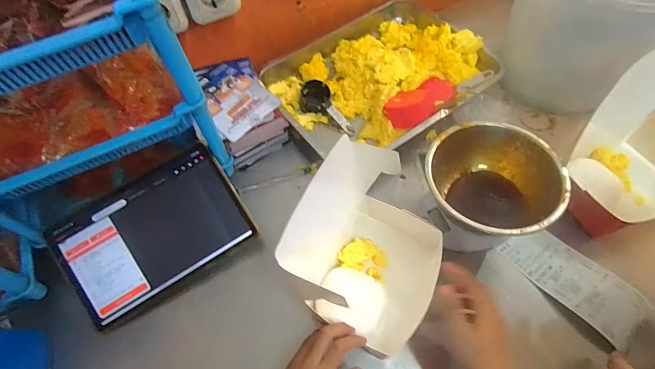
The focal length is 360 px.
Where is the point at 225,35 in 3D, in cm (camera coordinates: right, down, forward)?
(-18.6, -27.0, 65.0)

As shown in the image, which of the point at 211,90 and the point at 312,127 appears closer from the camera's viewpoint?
the point at 211,90

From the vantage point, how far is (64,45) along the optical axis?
324 mm

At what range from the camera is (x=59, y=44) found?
32.1 centimetres

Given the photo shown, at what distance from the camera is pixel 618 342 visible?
428mm

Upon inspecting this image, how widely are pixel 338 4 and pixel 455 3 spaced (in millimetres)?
329

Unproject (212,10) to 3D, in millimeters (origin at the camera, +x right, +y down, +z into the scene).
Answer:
(-179, -271, 560)

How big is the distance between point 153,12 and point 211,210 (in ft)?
0.909

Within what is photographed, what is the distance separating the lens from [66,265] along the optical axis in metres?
0.482

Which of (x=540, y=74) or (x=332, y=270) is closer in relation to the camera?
(x=332, y=270)

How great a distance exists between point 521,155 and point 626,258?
21.8 centimetres

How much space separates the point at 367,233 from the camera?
1.794ft

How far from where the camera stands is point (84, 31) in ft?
1.071

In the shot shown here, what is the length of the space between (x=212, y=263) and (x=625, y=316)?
21.19 inches

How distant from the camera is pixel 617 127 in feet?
1.818

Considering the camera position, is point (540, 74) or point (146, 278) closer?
point (146, 278)

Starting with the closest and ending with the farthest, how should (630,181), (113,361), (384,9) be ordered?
(113,361) < (630,181) < (384,9)

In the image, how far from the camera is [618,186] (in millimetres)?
509

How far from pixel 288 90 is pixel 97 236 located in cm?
39.2

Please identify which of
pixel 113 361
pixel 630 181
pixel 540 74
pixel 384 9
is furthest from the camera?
pixel 384 9

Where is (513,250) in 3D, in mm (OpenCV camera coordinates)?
(266, 95, 513)

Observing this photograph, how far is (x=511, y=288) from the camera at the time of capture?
19.23 inches

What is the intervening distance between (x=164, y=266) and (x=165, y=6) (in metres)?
0.374
